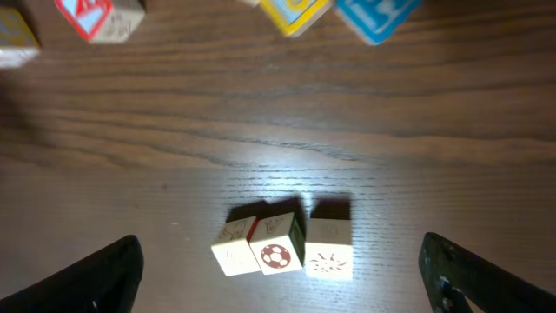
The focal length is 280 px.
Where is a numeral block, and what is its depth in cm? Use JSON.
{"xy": [328, 250], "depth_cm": 18.5}
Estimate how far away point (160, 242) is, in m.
0.255
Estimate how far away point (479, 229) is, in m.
0.190
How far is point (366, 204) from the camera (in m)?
0.201
